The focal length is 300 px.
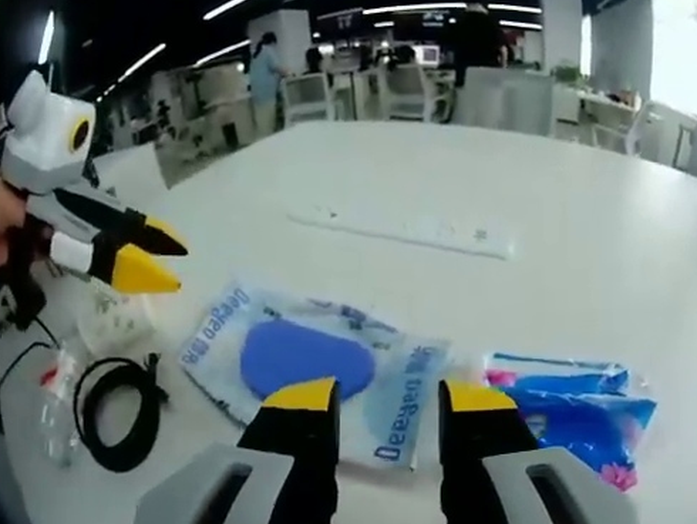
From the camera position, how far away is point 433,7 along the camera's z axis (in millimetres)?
3561

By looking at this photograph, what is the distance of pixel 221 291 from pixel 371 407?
215 mm

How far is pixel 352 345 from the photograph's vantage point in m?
0.223

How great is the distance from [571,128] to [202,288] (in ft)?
17.036

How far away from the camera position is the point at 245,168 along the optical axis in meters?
0.661

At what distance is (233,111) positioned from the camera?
3.941 meters

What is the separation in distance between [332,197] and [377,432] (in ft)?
1.197

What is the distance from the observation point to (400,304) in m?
0.266

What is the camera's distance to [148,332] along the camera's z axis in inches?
10.52

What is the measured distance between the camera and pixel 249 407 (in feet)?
0.594

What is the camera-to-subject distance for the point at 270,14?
375.4 cm

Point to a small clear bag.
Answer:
(60, 405)

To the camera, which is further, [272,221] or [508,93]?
[508,93]

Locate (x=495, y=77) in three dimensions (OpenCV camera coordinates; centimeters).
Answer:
(67.1, -86.4, 109.5)

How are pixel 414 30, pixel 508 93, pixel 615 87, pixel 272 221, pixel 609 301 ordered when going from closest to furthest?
pixel 609 301 → pixel 272 221 → pixel 508 93 → pixel 414 30 → pixel 615 87

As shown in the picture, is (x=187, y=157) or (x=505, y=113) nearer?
(x=505, y=113)

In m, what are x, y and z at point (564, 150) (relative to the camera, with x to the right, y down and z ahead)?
(0.522, -0.271, 0.563)

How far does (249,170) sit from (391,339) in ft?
1.840
